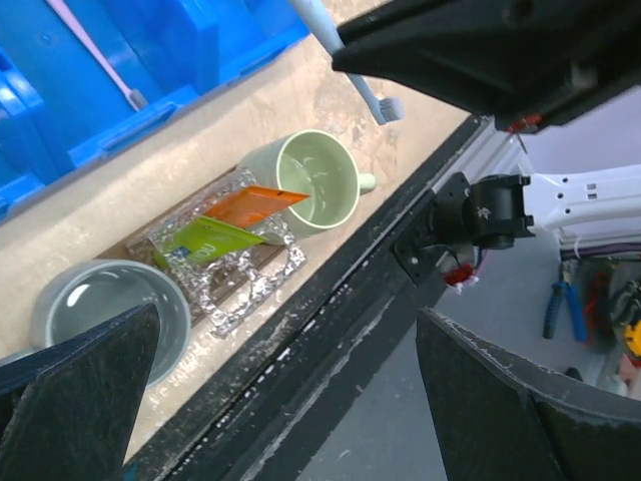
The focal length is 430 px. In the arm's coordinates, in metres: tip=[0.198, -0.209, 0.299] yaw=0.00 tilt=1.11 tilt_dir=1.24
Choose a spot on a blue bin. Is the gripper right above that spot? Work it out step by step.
Blue bin: at (5, 109)
Where the gripper would land: (123, 314)
Gap right in the image ≈ -0.098 m
Gap up in the image ≈ 0.122 m
Image right, in the arm's axes = (cos(yaw), sin(yaw)) = (cos(0.00), sin(0.00)) = (1.000, 0.000)
Image up, in the arm's axes = (-sin(yaw), cos(yaw)) = (0.000, 1.000)
Move = gap right · image right + gap up · image up = -0.098 · (1.000, 0.000) + 0.122 · (0.000, 1.000) = (-0.098, 0.122) m
Goal = tip + move = (0.198, -0.209) + (-0.098, 0.122) = (0.100, -0.087) m
Distance to move = √((-0.098)² + 0.122²) = 0.156 m
Lined up (within 0.02 m)? 0.156 ≥ 0.02, so no
